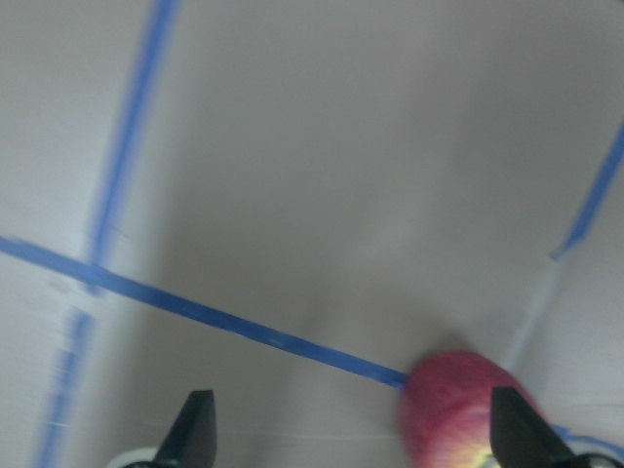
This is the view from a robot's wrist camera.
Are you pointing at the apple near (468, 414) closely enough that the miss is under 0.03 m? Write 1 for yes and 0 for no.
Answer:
0
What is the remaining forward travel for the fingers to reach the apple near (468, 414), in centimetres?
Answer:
6.3 cm.
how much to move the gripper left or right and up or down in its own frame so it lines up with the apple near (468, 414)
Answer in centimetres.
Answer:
6.4 cm to the right, 4.0 cm down.
